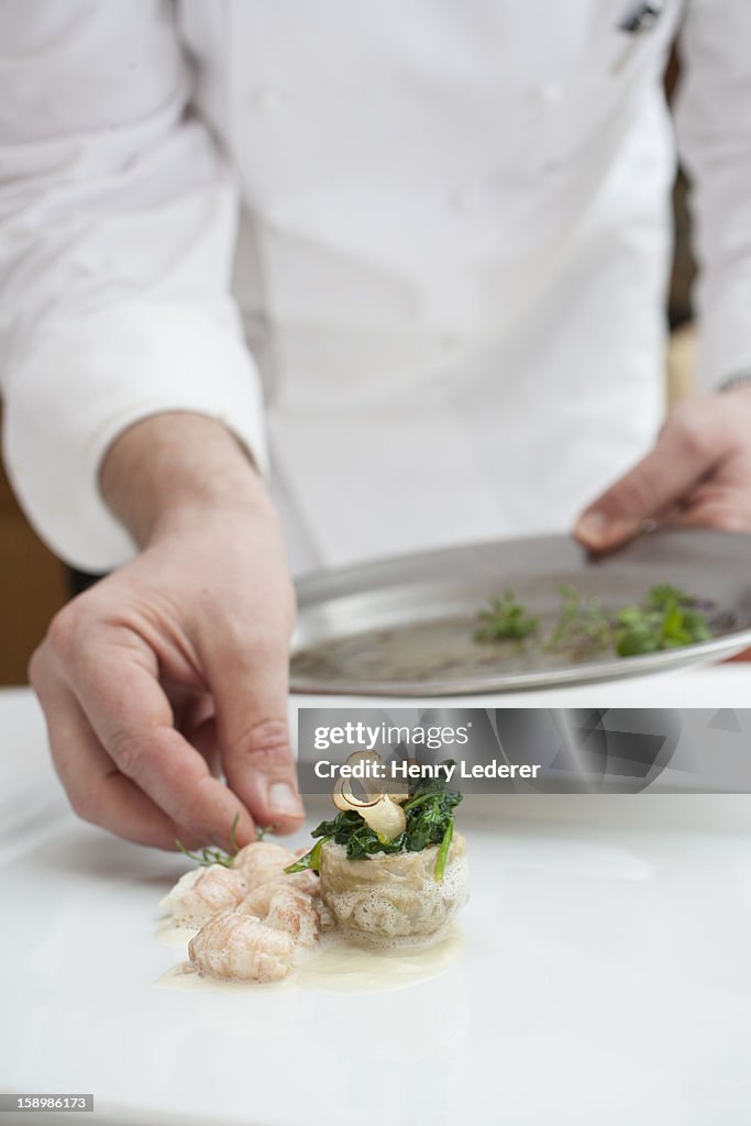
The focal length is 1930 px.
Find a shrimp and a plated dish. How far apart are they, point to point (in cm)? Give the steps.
Shrimp: at (241, 949), depth ≈ 69.3 cm
Plated dish: at (327, 885), depth ≈ 73.0 cm
Offset in the image plane ≈ 3.4 cm
Depth offset = 73.0 - 69.3 = 3.7 cm
Straight-line distance = sqrt(offset in the image plane^2 + depth offset^2) = sqrt(3.4^2 + 3.7^2) = 5.0 cm
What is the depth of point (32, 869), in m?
0.819
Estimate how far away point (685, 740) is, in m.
0.779
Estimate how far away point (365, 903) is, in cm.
71.4
